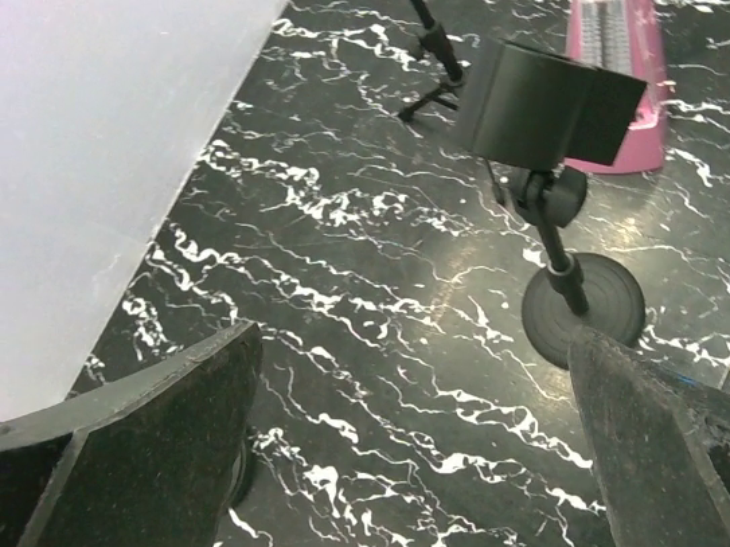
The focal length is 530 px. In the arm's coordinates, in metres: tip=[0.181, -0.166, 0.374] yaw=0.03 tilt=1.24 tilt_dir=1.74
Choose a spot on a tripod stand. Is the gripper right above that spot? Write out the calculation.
Tripod stand: at (434, 43)
Where the gripper would land: (565, 420)
Gap right in the image ~ -0.069 m
Gap up in the image ~ 0.309 m
Image right, in the arm's axes = (cos(yaw), sin(yaw)) = (cos(0.03), sin(0.03)) = (1.000, 0.030)
Image up, in the arm's axes = (-sin(yaw), cos(yaw)) = (-0.030, 1.000)
Move = gap right * image right + gap up * image up = -0.069 * (1.000, 0.030) + 0.309 * (-0.030, 1.000) = (-0.078, 0.307) m
New position = tip + move = (0.181, -0.166) + (-0.078, 0.307) = (0.103, 0.141) m
Distance to move = sqrt((-0.078)**2 + 0.307**2) = 0.317 m
Lined up (within 0.02 m)? 0.317 >= 0.02, so no
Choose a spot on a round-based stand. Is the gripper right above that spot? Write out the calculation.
Round-based stand: at (613, 295)
Where the gripper would land: (565, 420)
Gap right in the image ~ 0.052 m
Gap up in the image ~ 0.109 m
Image right, in the arm's axes = (cos(yaw), sin(yaw)) = (cos(0.03), sin(0.03)) = (1.000, 0.030)
Image up, in the arm's axes = (-sin(yaw), cos(yaw)) = (-0.030, 1.000)
Move = gap right * image right + gap up * image up = 0.052 * (1.000, 0.030) + 0.109 * (-0.030, 1.000) = (0.049, 0.111) m
New position = tip + move = (0.181, -0.166) + (0.049, 0.111) = (0.230, -0.055) m
Distance to move = sqrt(0.049**2 + 0.111**2) = 0.121 m
Lined up (within 0.02 m)? 0.121 >= 0.02, so no
